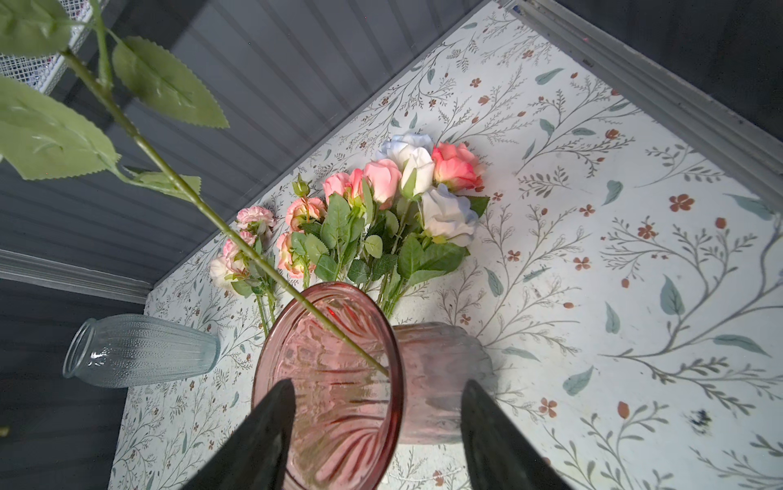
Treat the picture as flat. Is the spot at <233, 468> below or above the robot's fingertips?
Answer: Below
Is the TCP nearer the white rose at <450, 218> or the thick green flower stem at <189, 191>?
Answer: The thick green flower stem
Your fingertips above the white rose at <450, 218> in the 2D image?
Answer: No
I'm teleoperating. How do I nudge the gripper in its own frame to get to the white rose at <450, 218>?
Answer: Right: 8.6 cm, then down: 3.3 cm, then forward: 22.4 cm
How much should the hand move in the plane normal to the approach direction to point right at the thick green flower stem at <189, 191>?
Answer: Left: 8.8 cm, then up: 4.7 cm
